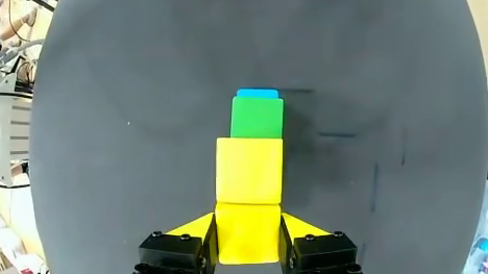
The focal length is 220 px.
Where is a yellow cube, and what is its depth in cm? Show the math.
Position in the image: (247, 162)
Edges: (216, 170), (282, 170)
Apparent size = 282 - 216 = 66 px
Real size ~ 3.1 cm
Distance from the camera = focal length * real size / apparent size = 220 * 3.1 / 66 = 10.3 cm
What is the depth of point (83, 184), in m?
0.20
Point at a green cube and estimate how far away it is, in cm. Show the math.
Position in the image: (257, 118)
Edges: (232, 116), (282, 118)
Apparent size = sqrt((282 - 232)**2 + (118 - 116)**2) = 50 px
Real size ~ 2.9 cm
Distance from the camera = focal length * real size / apparent size = 220 * 2.9 / 50 = 12.8 cm
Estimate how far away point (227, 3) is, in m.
0.19
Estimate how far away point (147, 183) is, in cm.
19.2
